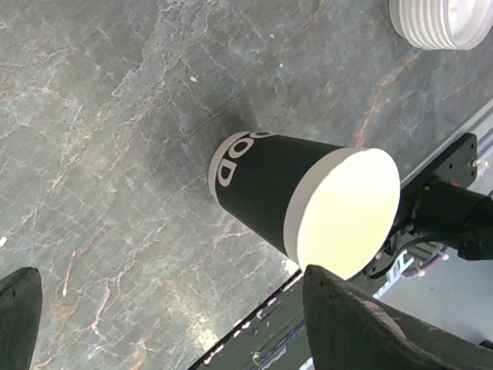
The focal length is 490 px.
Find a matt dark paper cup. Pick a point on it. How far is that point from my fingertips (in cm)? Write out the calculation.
Where the fingertips would meet: at (169, 274), depth ≈ 14.9 cm
Matt dark paper cup: at (308, 190), depth ≈ 27.0 cm
Forward = object depth − fingertip depth = 27.0 − 14.9 = 12.1 cm
Right of the fingertips ≈ 7.6 cm
Down from the fingertips ≈ -3.2 cm
Distance = √(forward² + right² + down²) = √(12.1² + 7.6² + (-3.2)²) = 14.6 cm
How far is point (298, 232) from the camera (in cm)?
27.2
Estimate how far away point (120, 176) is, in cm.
32.4
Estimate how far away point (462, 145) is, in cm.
53.6
